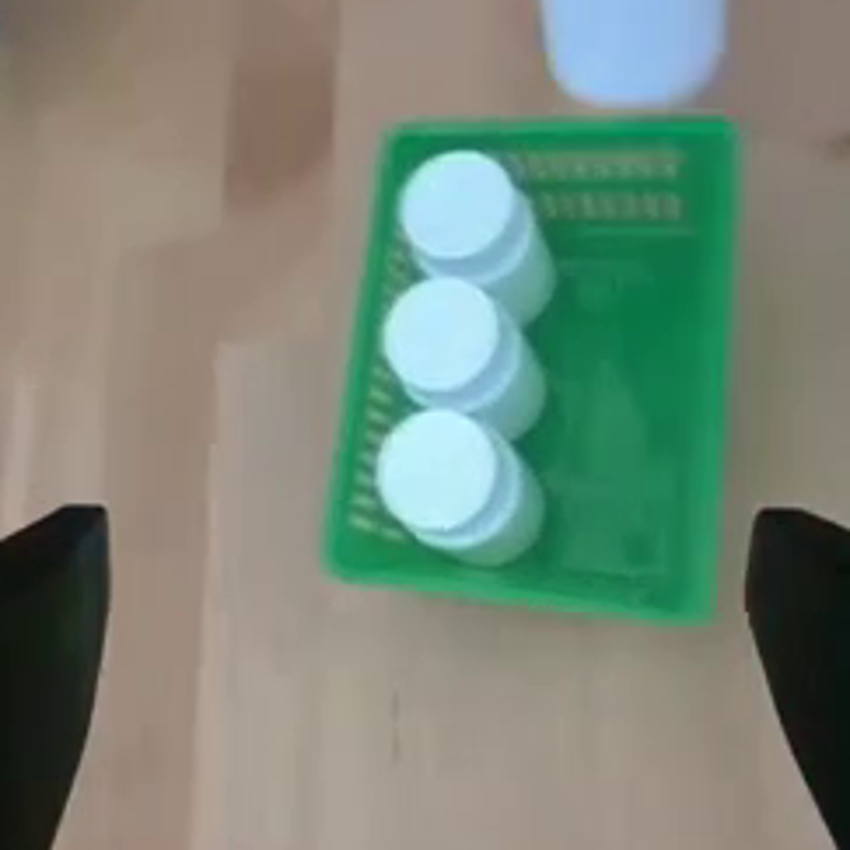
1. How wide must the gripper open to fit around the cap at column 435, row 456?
approx. 35 mm
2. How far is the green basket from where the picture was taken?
approx. 368 mm
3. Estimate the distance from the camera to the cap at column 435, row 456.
approx. 330 mm
